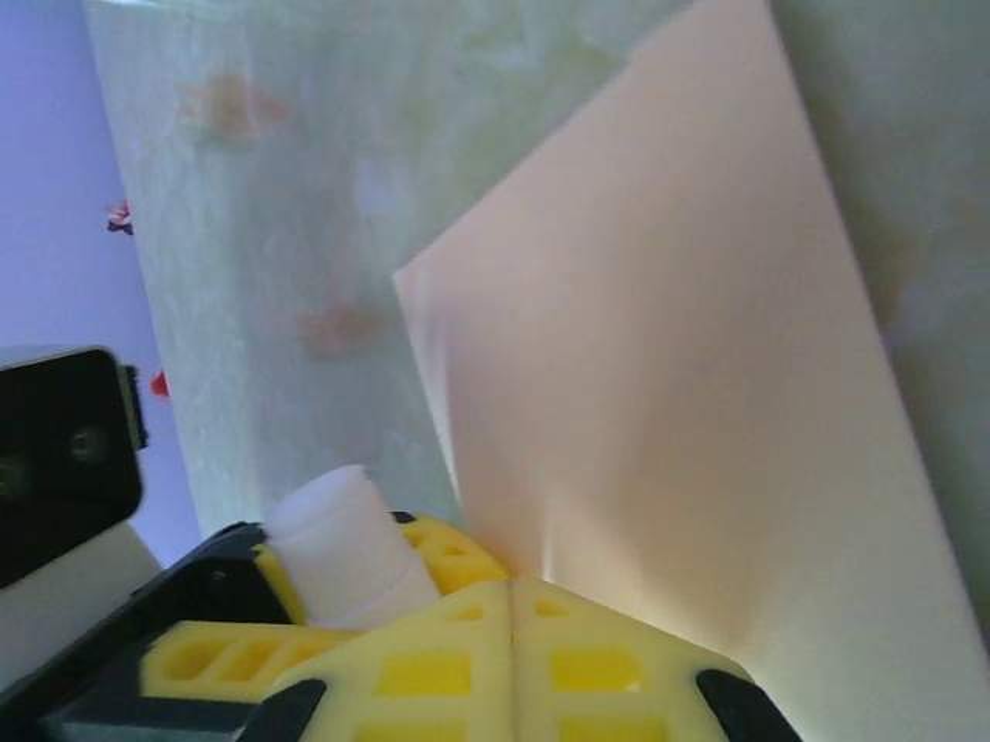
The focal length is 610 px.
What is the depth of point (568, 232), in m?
0.11
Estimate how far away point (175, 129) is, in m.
0.33
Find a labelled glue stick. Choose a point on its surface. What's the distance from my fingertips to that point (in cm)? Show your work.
Where the fingertips would meet: pixel (510, 607), depth ≈ 9.3 cm
Labelled glue stick: pixel (359, 578), depth ≈ 11.2 cm
Forward = object depth - fingertip depth = 11.2 - 9.3 = 1.9 cm
Right of the fingertips ≈ -2.8 cm
Down from the fingertips ≈ 0.2 cm
Straight-line distance = √(forward² + right² + down²) = √(1.9² + (-2.8)² + 0.2²) = 3.4 cm
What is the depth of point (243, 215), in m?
0.26
